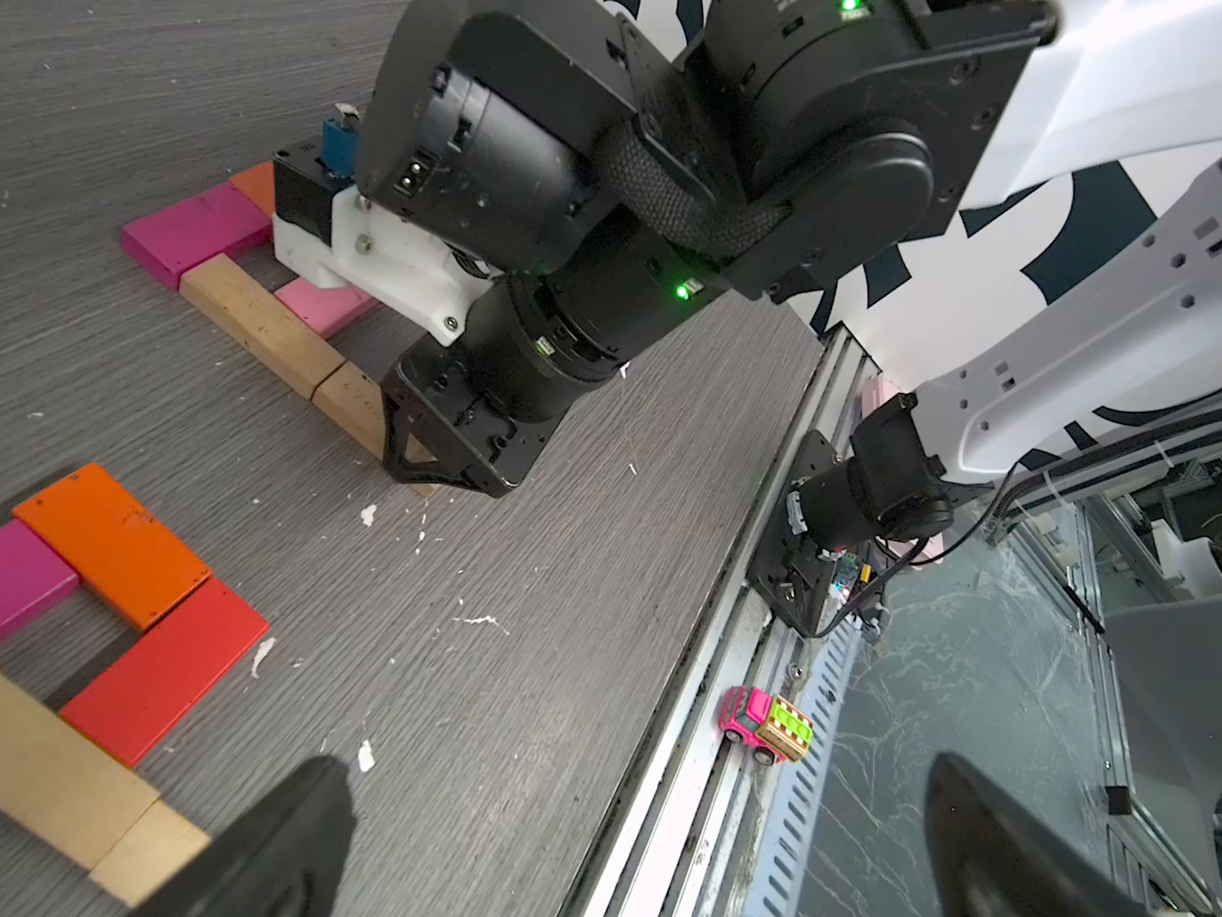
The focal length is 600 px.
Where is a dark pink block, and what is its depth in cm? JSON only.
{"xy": [211, 225], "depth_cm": 30.3}
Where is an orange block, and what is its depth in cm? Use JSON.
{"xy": [134, 562], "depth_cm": 23.0}
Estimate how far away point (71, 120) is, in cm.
29.8
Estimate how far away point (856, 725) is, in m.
0.45
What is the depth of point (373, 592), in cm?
29.2
